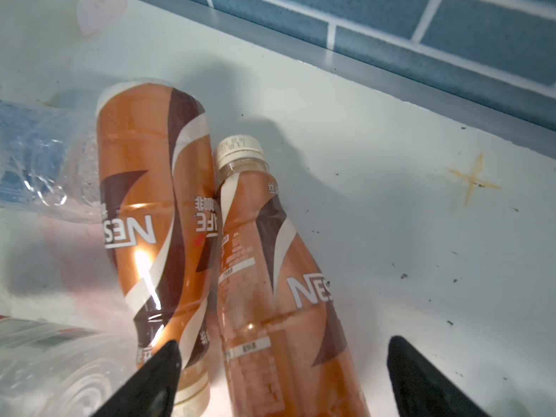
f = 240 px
The horizontal and vertical correction to target the brown bottle near column 290, row 373 is 0.4 centimetres right and 0.1 centimetres down.
The distance from the camera to the brown bottle near column 290, row 373 is 8.9 centimetres.
